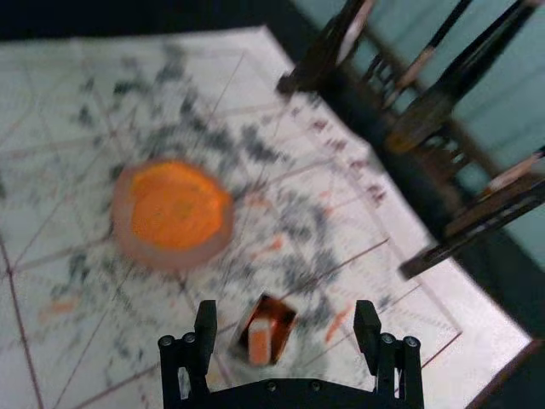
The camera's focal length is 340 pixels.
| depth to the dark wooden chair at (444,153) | 0.298 m. |
